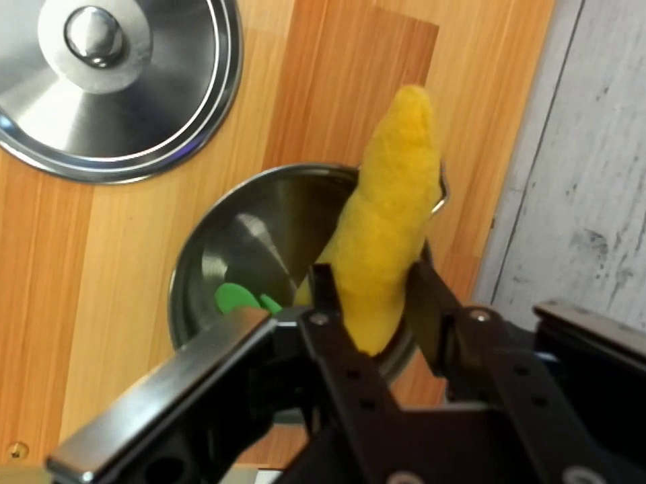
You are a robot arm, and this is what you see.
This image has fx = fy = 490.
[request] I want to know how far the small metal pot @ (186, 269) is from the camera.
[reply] Roughly 0.202 meters
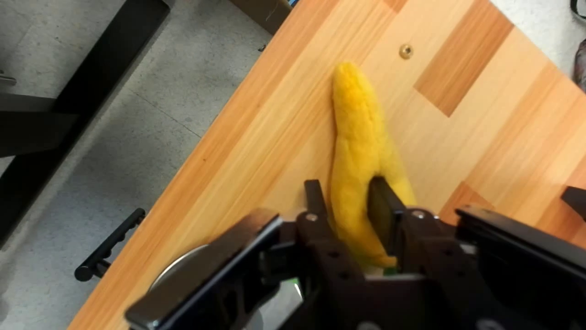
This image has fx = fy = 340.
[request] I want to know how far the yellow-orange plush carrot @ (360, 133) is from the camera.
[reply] Roughly 0.161 meters
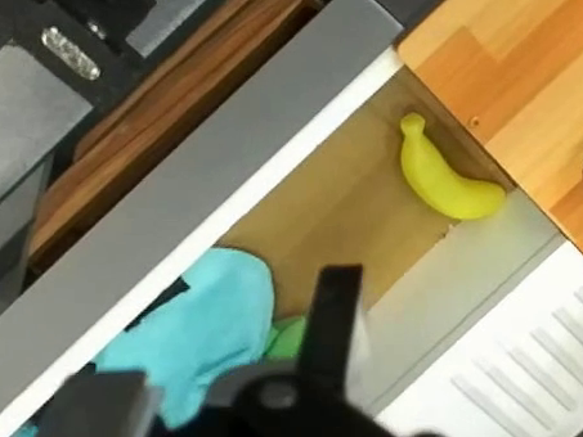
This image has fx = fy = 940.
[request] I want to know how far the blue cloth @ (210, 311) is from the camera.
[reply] Roughly 0.637 meters
